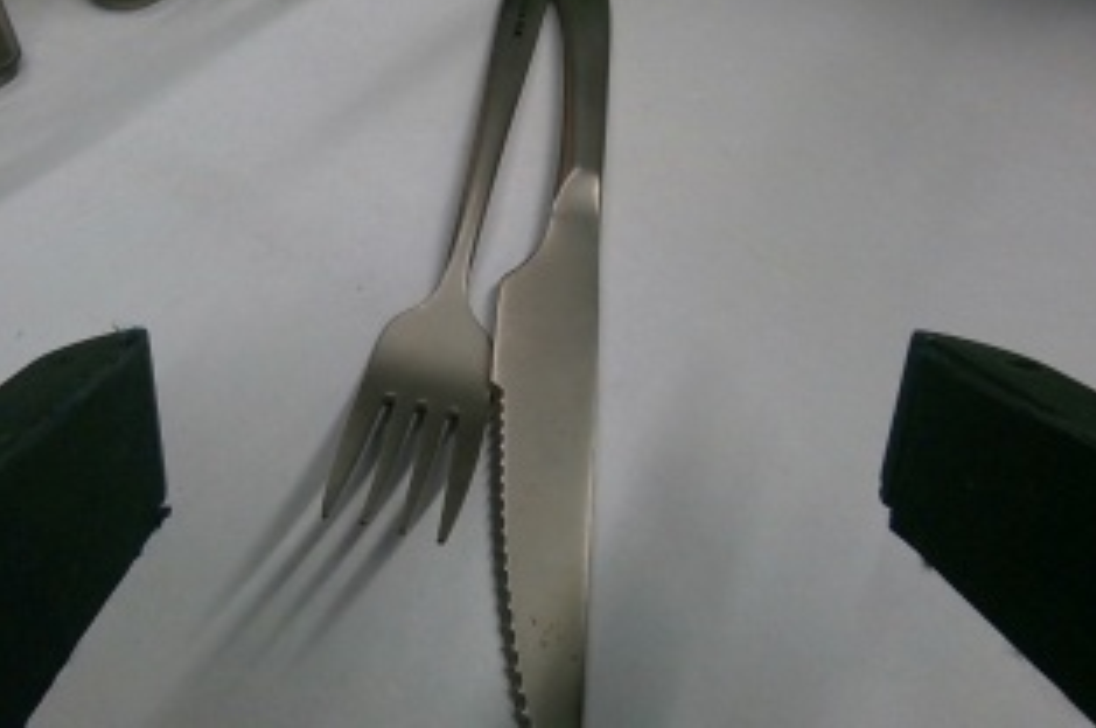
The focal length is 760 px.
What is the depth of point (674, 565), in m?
0.129
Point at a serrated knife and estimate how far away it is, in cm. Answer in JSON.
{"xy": [544, 358], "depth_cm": 14.8}
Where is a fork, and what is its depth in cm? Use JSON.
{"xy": [421, 404], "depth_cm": 14.0}
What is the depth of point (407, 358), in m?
0.145
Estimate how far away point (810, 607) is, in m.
0.127
